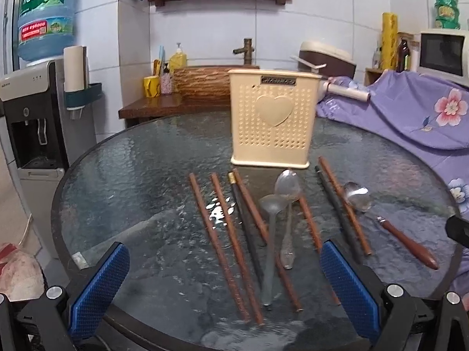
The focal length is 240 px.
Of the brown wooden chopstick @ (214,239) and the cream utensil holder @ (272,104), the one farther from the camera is the cream utensil holder.
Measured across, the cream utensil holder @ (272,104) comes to 13.0 centimeters.
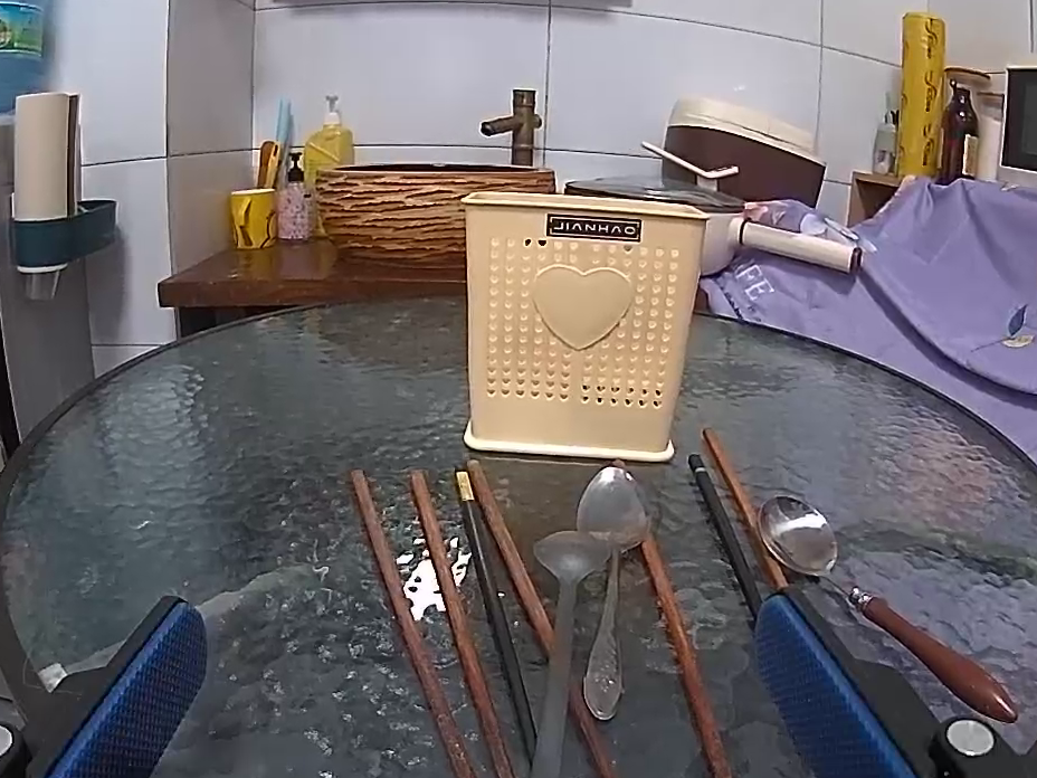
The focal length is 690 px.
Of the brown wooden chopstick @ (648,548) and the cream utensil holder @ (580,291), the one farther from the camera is the cream utensil holder.
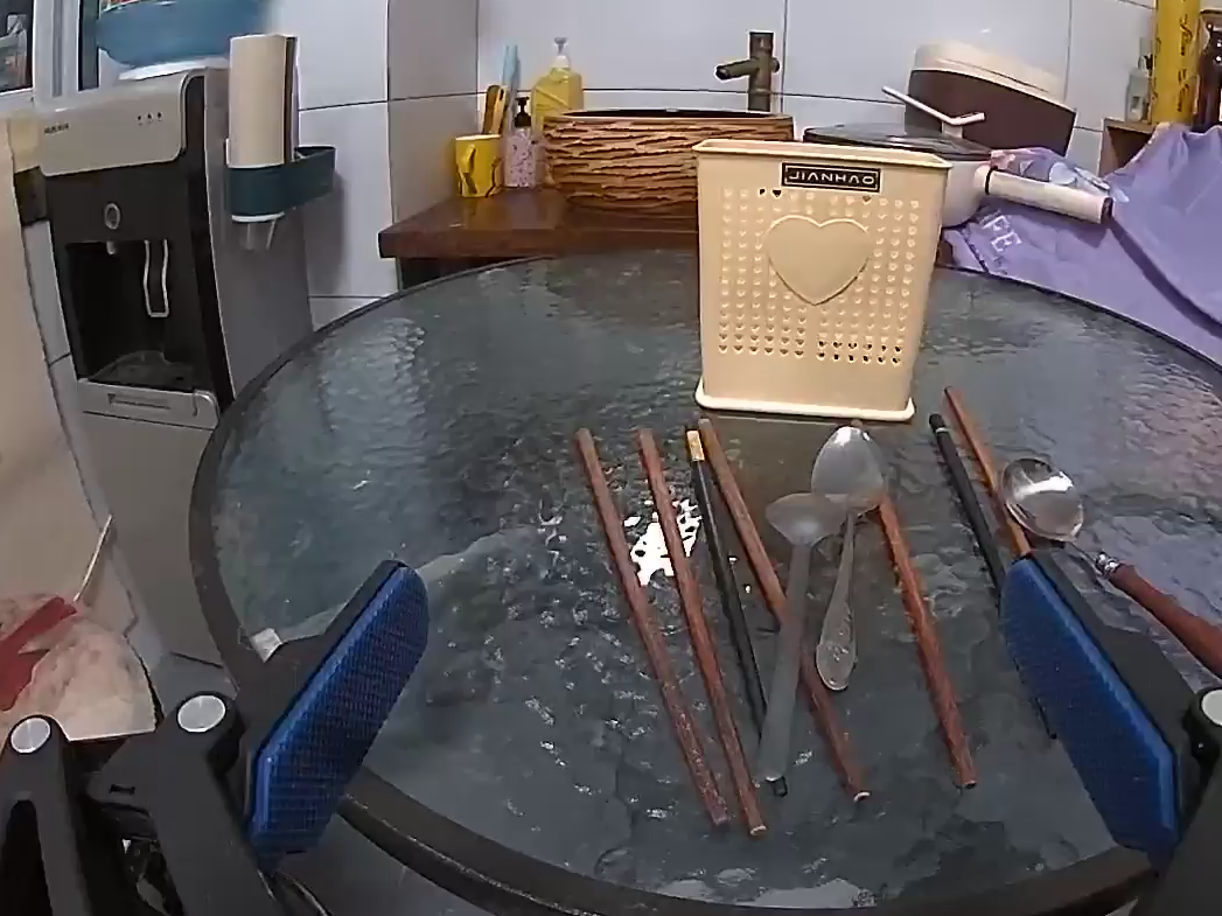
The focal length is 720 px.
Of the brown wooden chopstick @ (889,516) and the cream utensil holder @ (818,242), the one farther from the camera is the cream utensil holder.
